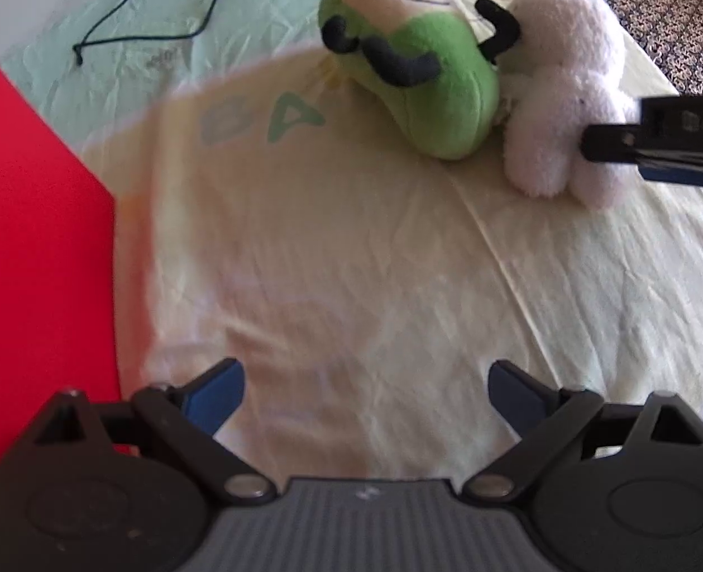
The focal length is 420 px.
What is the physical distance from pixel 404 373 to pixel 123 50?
36.6 centimetres

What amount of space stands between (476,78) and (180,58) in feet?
0.779

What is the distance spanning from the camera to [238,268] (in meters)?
0.205

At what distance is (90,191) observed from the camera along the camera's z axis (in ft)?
0.668

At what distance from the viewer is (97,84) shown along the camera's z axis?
285 millimetres

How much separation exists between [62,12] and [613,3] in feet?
2.611

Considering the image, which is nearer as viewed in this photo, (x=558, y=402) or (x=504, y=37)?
(x=558, y=402)

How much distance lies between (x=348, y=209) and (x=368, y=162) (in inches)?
1.19

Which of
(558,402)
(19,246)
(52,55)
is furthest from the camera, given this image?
(52,55)

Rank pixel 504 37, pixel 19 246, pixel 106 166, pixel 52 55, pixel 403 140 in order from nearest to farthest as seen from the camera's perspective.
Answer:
pixel 19 246 → pixel 504 37 → pixel 403 140 → pixel 106 166 → pixel 52 55

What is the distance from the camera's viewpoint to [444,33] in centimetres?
16.6

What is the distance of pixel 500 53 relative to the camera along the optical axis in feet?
0.601

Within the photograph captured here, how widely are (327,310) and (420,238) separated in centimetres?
5.6

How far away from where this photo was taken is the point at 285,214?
212mm

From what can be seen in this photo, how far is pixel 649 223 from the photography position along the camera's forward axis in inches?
7.27

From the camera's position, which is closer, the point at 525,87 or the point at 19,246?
the point at 19,246

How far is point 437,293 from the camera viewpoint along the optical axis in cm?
18.8

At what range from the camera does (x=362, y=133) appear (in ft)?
0.736

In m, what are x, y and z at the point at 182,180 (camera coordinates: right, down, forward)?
(-0.101, -0.061, 0.229)

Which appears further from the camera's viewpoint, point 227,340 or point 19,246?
point 227,340

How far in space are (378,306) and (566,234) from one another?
4.02 inches

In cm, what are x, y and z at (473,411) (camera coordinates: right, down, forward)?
(5.2, 5.4, 16.9)

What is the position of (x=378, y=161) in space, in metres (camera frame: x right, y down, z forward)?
(0.014, -0.067, 0.217)
